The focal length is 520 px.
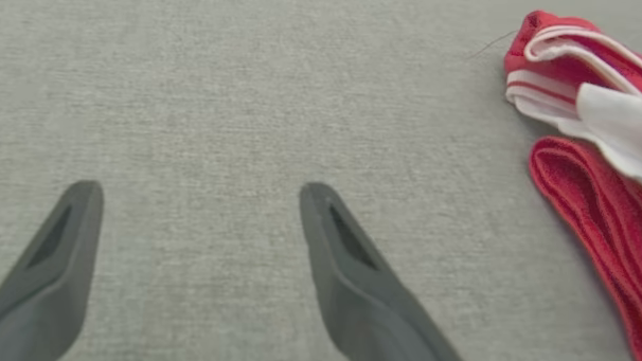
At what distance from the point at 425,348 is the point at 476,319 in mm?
82

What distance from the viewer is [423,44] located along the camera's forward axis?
0.844 ft

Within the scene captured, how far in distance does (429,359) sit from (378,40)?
0.662ft

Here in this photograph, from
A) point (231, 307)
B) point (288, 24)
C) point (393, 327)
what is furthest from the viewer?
point (288, 24)

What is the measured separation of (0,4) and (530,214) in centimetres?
23.6

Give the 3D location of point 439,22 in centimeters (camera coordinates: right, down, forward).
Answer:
(5.9, -8.1, 28.0)

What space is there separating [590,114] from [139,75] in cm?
15.8

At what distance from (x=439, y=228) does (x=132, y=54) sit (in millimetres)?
135

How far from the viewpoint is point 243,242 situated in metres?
0.15

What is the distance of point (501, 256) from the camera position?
0.550ft

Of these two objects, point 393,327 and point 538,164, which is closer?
point 393,327

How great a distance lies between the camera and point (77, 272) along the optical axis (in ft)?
0.26

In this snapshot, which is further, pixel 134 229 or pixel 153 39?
pixel 153 39

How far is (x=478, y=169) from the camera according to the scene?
0.20m

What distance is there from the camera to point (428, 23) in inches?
10.97

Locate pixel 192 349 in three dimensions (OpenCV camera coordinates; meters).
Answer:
(-0.031, 0.041, 0.123)

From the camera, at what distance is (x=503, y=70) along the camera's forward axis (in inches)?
9.92

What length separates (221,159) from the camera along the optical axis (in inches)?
6.70

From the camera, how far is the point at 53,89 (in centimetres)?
17.7

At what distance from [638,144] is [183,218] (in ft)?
0.46

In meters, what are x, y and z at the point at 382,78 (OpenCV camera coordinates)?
(0.025, -0.043, 0.227)

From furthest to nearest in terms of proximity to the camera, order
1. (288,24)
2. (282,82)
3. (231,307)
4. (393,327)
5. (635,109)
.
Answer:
(288,24), (282,82), (635,109), (231,307), (393,327)

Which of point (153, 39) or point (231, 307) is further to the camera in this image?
point (153, 39)
